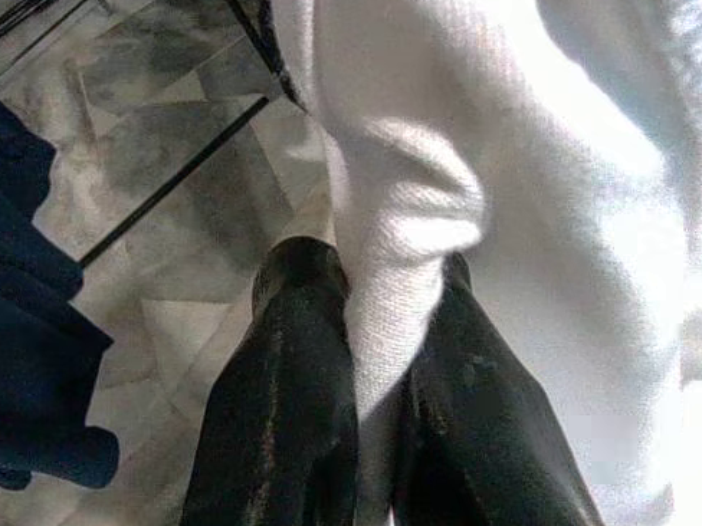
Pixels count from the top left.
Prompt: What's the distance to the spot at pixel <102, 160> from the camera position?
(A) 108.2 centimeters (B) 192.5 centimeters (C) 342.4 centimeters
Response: (A)

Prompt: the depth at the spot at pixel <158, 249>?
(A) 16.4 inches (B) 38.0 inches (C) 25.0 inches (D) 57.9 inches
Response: (B)

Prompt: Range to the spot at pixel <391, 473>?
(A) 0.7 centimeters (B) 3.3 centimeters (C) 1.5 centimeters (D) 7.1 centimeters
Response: (D)

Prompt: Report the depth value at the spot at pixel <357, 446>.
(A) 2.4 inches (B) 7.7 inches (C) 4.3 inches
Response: (A)

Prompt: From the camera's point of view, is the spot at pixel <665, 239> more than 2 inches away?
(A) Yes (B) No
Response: (A)

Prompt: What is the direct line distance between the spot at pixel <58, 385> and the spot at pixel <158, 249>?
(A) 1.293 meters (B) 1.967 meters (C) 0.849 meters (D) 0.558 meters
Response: (D)

